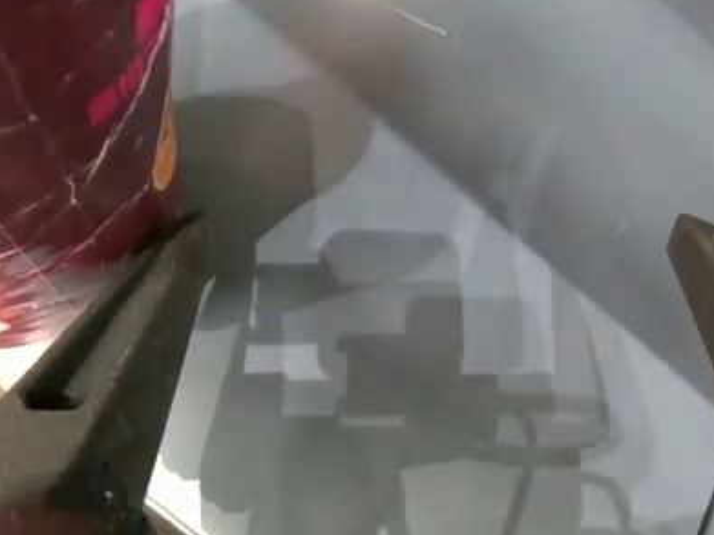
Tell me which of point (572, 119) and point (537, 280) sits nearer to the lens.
point (537, 280)
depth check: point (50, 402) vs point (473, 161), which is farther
point (473, 161)
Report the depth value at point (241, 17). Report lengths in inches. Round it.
9 inches
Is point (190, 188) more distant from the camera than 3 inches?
yes
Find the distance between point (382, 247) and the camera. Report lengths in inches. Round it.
8 inches
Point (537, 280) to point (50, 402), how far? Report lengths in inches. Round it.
7 inches
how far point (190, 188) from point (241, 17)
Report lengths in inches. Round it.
3 inches
